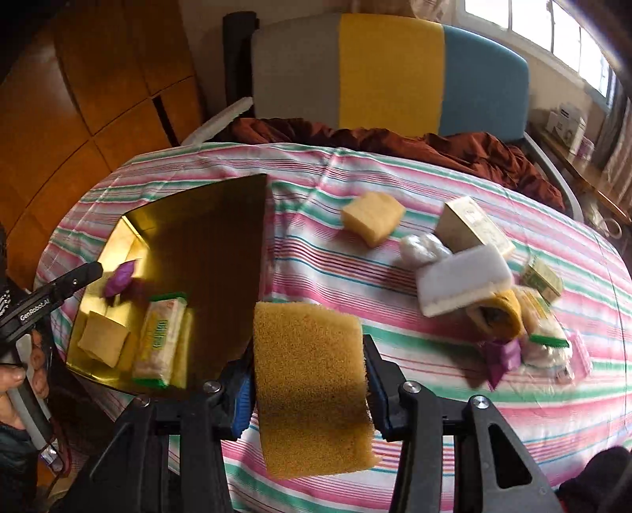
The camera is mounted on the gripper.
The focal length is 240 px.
**Question:** What depth does the camera see the yellow sponge block at (373, 220) at (cm)? A rough figure will do. Don't use digits.
**Answer:** twenty-six centimetres

**Question:** How far does the camera sit from the small purple packet at (502, 355) (cm)? A rough figure will do. Don't use digits.
**Answer:** seventeen centimetres

**Question:** What's the depth of the white foam block at (462, 280) in this frame (cm)? A rough figure will do. Don't use digits.
**Answer:** twenty centimetres

